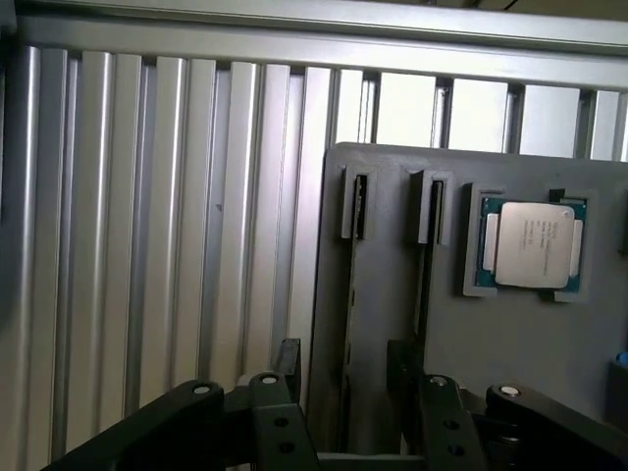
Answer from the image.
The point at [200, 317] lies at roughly 8.4 inches from the camera.
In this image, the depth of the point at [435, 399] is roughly 3.7 inches.
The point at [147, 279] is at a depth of 8.3 inches.
